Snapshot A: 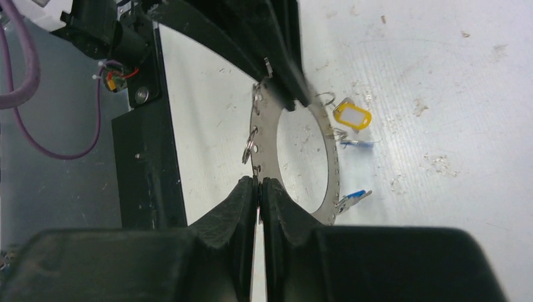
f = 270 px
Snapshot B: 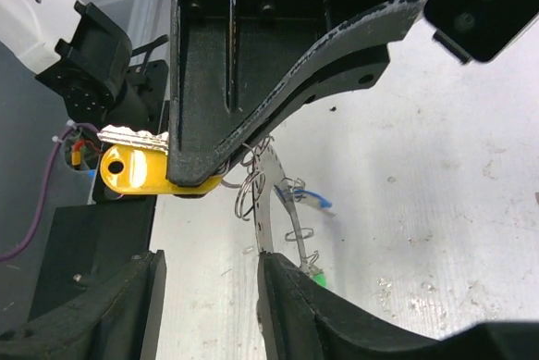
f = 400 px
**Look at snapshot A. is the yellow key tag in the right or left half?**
right

